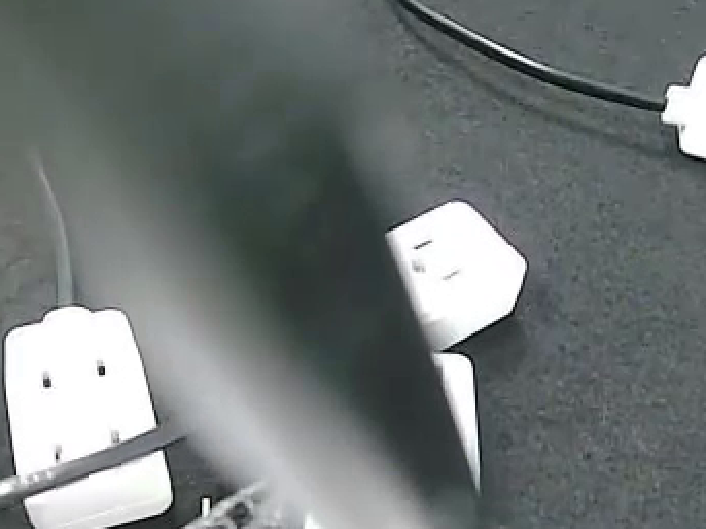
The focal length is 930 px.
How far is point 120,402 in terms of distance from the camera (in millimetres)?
199

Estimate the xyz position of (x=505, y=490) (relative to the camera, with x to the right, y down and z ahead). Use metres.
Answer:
(0.035, 0.052, 0.209)

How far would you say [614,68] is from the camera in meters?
0.29

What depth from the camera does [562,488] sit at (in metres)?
0.21

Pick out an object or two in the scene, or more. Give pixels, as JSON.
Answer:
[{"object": "blurred black cable", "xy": [318, 262]}]

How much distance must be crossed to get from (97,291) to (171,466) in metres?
0.05

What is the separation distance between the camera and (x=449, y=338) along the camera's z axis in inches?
8.83

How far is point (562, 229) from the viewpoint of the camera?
0.830 ft

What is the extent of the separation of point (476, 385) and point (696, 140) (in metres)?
0.10

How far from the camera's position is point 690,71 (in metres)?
0.29

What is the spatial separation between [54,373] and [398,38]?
152mm

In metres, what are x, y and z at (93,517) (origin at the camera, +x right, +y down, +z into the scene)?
(-0.054, 0.053, 0.195)

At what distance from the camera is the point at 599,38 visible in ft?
0.97

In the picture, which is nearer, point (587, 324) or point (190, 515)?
point (190, 515)

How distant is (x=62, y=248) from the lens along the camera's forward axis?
24.6cm

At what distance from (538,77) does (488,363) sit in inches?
4.00

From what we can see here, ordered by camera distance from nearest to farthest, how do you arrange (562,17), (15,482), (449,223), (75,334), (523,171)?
(15,482), (75,334), (449,223), (523,171), (562,17)

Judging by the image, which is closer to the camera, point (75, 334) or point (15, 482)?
point (15, 482)
